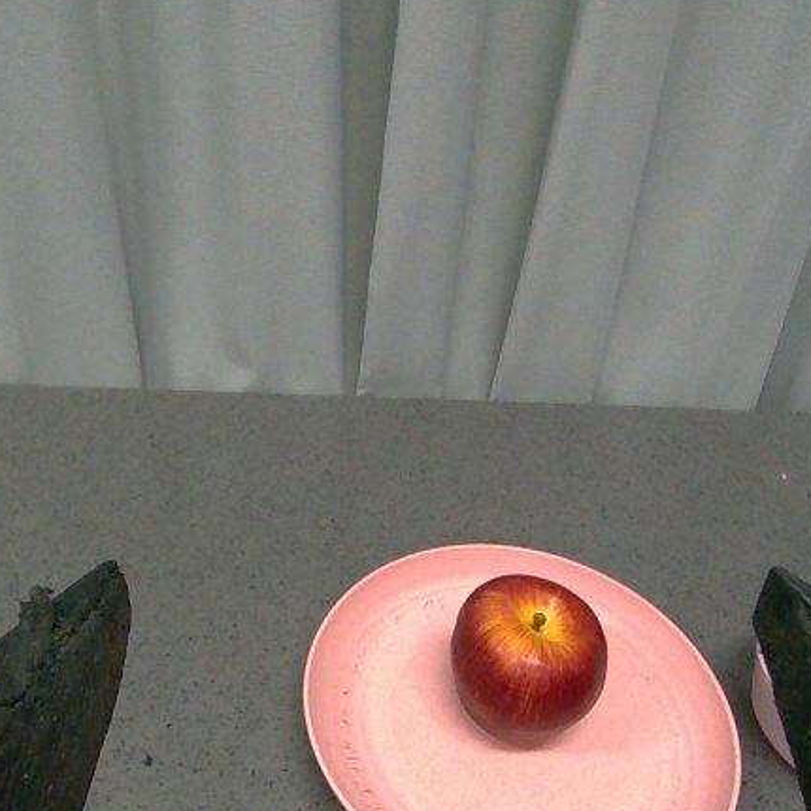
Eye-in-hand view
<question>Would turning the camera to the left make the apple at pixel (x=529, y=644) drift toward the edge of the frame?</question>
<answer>yes</answer>
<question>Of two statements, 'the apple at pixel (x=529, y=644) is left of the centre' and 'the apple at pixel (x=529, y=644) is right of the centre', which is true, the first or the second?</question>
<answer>the second</answer>
